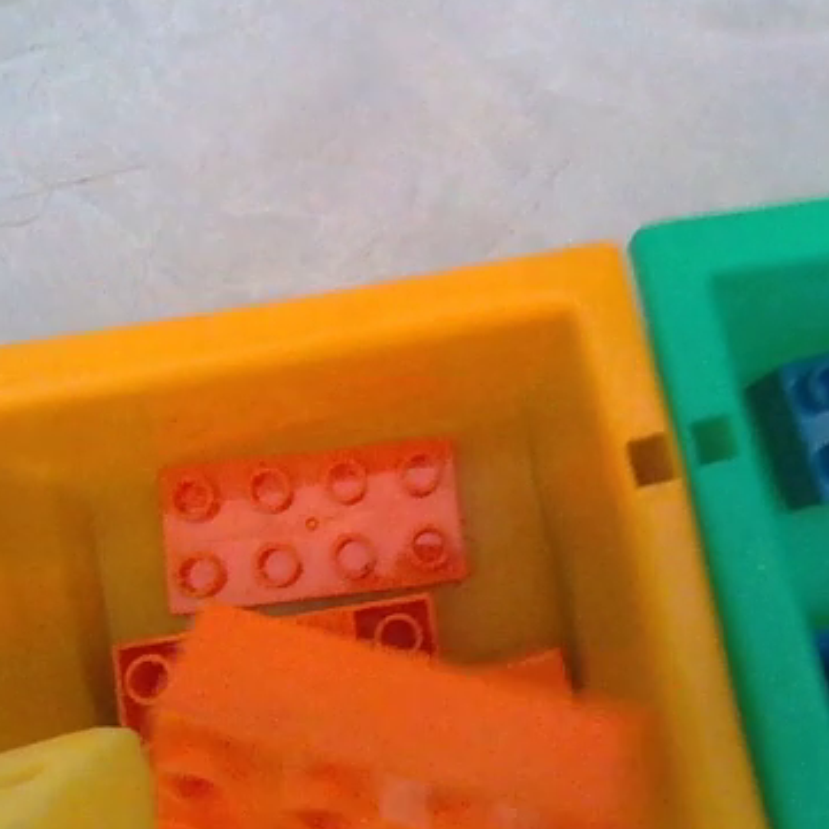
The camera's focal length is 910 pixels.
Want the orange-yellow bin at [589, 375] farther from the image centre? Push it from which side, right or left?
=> left
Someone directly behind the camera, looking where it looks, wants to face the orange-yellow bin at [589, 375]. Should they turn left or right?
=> right
